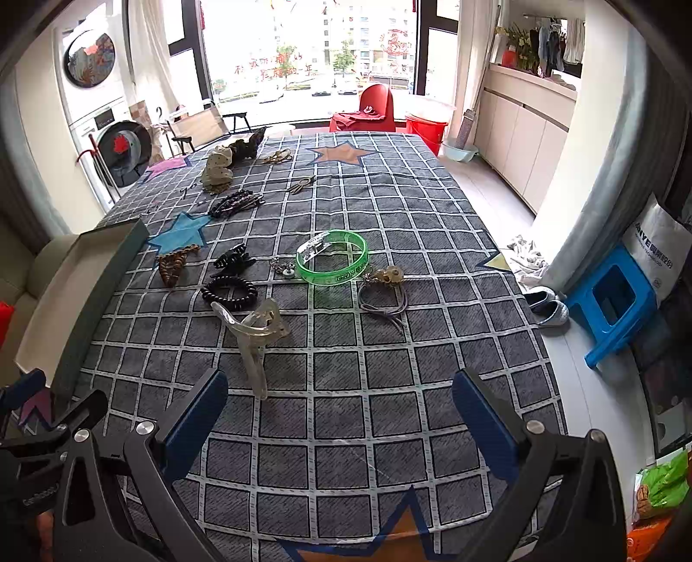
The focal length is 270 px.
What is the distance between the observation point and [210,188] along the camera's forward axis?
1.371 feet

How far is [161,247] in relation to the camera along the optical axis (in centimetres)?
32.5

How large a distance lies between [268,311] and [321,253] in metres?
0.10

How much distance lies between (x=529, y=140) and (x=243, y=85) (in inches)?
84.20

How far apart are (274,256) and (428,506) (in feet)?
0.94

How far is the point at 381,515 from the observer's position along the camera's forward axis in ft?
0.45

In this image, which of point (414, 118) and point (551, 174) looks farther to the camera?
point (414, 118)

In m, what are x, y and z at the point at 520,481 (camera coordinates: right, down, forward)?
(0.045, 0.046, 0.042)

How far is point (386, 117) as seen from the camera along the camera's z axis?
4.815 ft

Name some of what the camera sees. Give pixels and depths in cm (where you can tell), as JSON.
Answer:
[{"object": "green bangle", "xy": [333, 260]}, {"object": "black clip", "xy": [234, 260], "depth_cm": 28.0}, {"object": "charm", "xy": [393, 274], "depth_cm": 25.8}, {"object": "blue stool", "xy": [614, 303]}, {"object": "brown bead bracelet", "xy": [173, 264]}, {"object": "black bead bracelet", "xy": [229, 294]}]

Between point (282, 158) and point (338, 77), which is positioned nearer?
point (282, 158)

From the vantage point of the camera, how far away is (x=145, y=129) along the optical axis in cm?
124.4

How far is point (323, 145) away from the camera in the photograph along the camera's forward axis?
51.8 cm

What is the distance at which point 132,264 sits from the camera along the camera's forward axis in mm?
307

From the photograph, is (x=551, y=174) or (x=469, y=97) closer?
(x=551, y=174)

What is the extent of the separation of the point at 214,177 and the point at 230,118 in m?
1.67

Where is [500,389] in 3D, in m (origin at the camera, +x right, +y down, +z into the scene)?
(0.139, 0.081, 0.188)

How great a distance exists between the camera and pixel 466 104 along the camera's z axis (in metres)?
1.49
